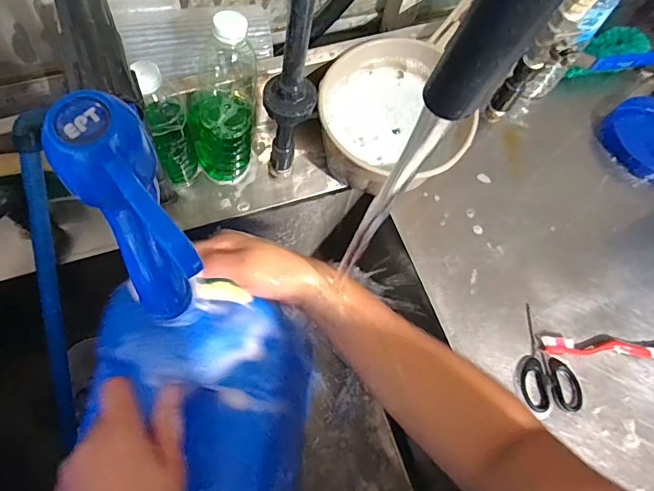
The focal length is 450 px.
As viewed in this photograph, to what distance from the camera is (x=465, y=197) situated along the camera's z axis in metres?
0.59

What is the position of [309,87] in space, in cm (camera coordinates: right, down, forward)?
(-1.9, -15.5, 43.6)

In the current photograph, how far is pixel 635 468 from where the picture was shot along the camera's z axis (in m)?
0.52

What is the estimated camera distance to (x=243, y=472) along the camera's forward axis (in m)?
0.39

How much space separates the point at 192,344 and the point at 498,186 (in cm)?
44.1

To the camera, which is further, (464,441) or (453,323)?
(453,323)

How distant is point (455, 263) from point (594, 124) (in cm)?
30.3

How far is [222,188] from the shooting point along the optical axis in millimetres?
552

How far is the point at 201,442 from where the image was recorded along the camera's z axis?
38.4 cm

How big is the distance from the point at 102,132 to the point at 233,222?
44.3 cm

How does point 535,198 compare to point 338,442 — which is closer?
point 535,198

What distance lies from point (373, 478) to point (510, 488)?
48.1cm

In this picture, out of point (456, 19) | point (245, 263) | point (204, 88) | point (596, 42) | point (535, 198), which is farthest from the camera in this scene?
point (596, 42)

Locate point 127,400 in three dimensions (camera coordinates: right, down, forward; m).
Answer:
(-0.138, 0.106, 0.306)

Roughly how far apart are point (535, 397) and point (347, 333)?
250 millimetres

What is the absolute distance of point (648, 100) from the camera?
0.65 meters

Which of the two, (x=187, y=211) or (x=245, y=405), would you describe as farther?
(x=187, y=211)

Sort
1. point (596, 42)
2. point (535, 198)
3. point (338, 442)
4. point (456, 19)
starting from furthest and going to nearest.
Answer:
point (338, 442) → point (596, 42) → point (535, 198) → point (456, 19)

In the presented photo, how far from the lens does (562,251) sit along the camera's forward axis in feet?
1.93

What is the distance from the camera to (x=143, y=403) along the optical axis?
1.030ft

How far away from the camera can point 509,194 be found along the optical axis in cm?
60.6

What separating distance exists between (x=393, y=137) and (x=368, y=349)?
25.7 cm

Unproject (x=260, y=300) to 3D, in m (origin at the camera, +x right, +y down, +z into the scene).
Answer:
(-0.058, 0.046, 0.387)
